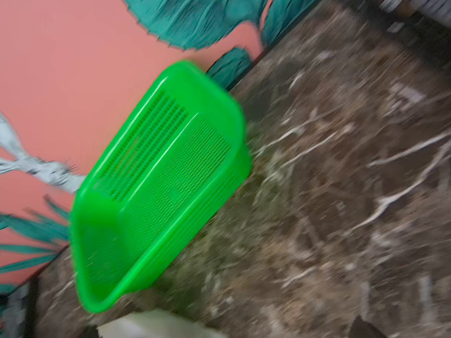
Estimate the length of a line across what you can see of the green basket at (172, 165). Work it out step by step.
True span ~ 38.1 cm
Opposite edges: (76, 278), (229, 95)
Apparent span = sqrt((229 - 76)**2 + (278 - 95)**2) = 239 px
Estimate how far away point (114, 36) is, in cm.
40.9
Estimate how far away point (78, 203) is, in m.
0.521
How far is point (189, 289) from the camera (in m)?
0.412
